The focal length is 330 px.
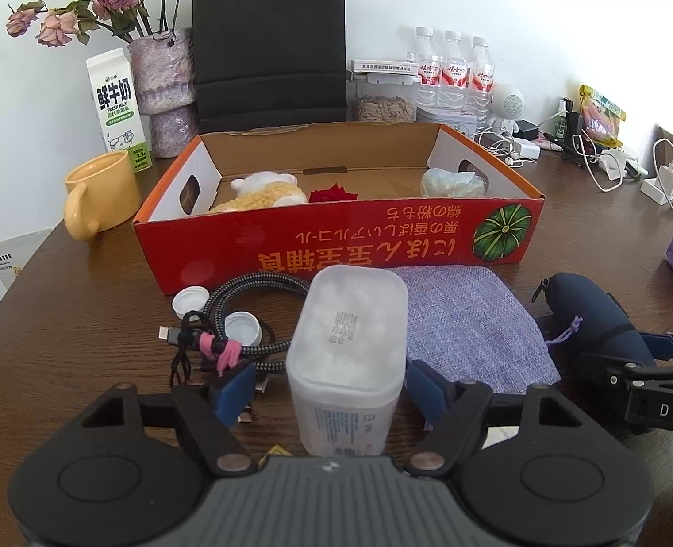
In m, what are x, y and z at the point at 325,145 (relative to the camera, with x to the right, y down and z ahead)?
(-0.013, -0.165, 0.406)

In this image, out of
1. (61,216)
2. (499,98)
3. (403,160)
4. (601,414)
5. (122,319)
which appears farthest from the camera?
(61,216)

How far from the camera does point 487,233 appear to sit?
25.0 cm

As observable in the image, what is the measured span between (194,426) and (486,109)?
74.1cm

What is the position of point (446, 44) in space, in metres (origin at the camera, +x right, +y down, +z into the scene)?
(0.218, -0.456, 0.512)

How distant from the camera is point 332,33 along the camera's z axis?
42.5 centimetres

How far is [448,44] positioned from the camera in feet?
1.681

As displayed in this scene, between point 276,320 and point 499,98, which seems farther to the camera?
point 499,98

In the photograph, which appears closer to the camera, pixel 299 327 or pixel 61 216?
pixel 299 327

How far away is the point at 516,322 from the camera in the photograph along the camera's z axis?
0.622 feet

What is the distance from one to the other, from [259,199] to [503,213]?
0.194m

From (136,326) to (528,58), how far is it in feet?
2.831

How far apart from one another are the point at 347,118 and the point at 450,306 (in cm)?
46.2

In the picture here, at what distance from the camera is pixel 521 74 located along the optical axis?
0.568 metres

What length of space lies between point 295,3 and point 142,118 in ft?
1.153

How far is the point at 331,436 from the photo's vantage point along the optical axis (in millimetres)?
118

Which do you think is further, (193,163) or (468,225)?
(193,163)

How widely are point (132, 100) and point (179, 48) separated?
117 millimetres

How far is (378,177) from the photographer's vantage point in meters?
0.417

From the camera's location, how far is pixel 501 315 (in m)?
0.195

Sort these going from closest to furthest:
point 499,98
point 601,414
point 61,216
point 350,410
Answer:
point 350,410 < point 601,414 < point 499,98 < point 61,216

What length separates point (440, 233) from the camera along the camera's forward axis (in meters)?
0.244

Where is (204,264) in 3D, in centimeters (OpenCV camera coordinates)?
(-9.8, -0.7, 23.2)
